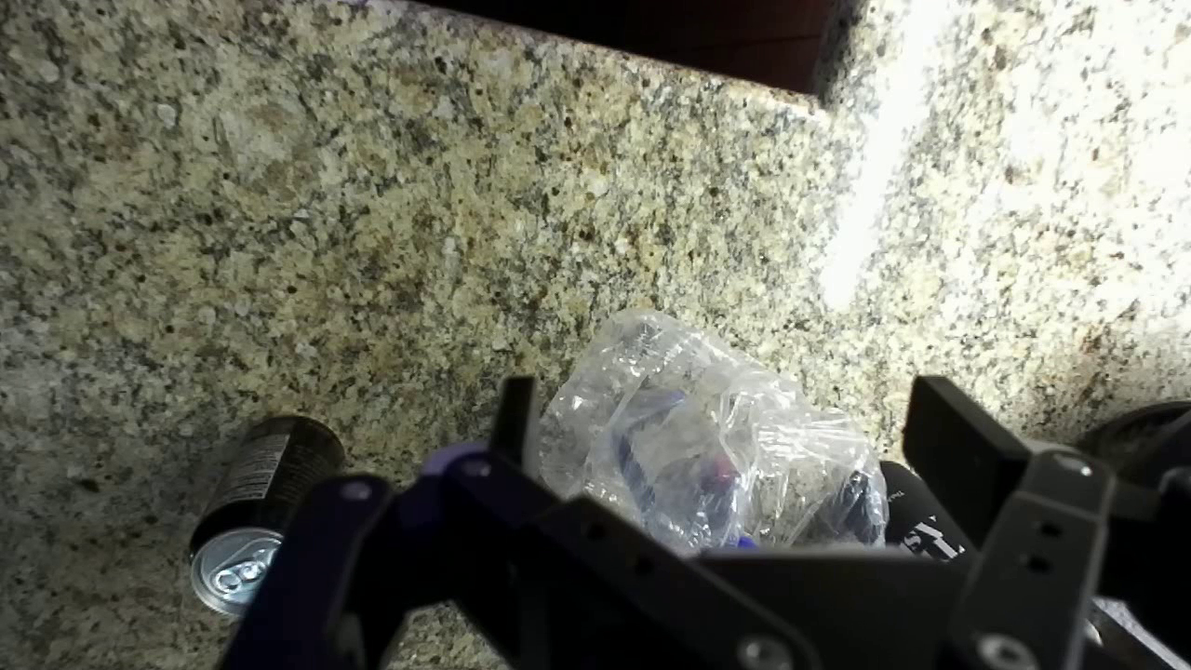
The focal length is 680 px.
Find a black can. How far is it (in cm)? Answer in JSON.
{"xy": [260, 494], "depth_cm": 35.7}
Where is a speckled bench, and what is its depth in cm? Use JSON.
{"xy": [373, 234], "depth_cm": 42.0}
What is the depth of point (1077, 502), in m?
0.104
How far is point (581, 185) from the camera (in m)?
0.438
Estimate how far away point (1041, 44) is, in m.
0.475
